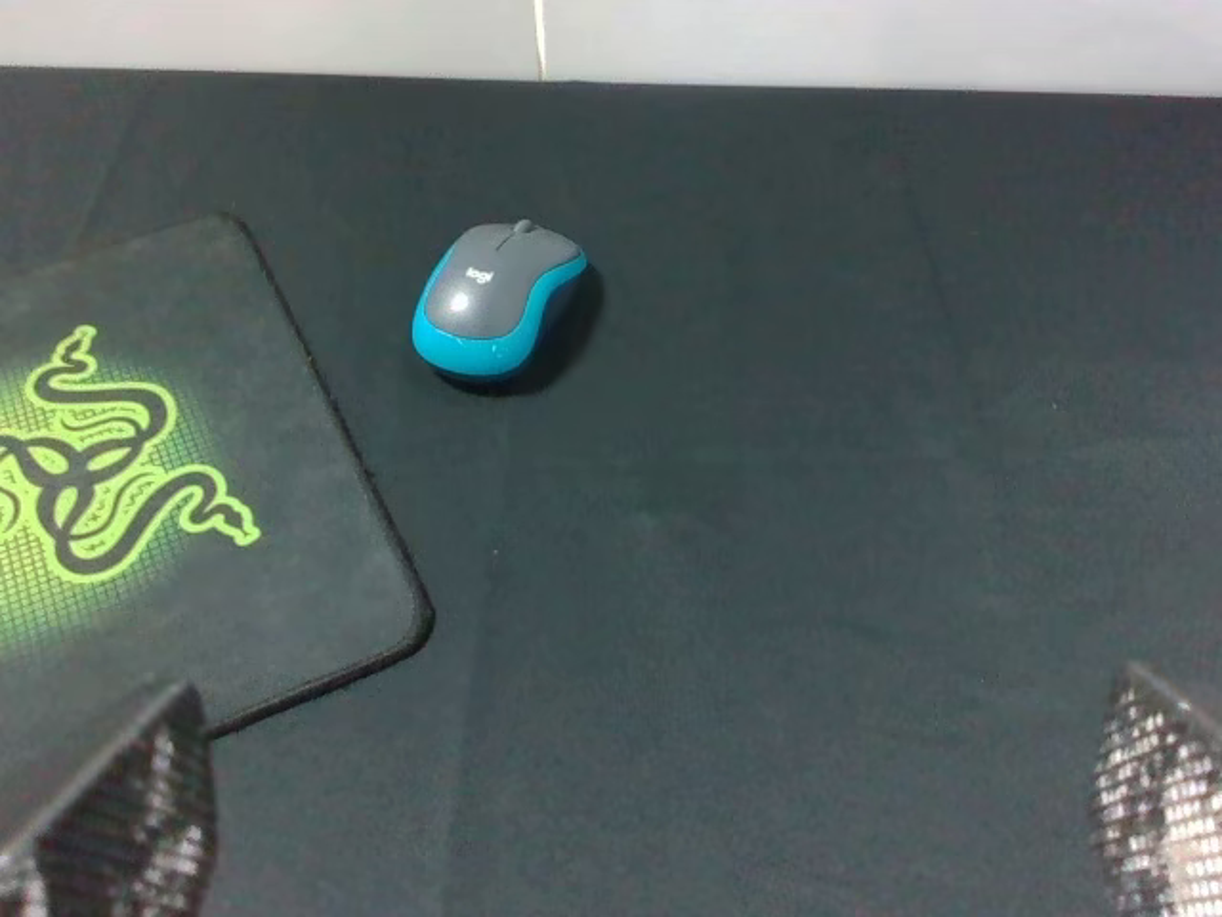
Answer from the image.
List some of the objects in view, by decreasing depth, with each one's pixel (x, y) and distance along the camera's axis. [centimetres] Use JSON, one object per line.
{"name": "blue gray computer mouse", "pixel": [485, 306], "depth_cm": 48.4}
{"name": "black mouse pad", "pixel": [184, 495], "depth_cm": 46.7}

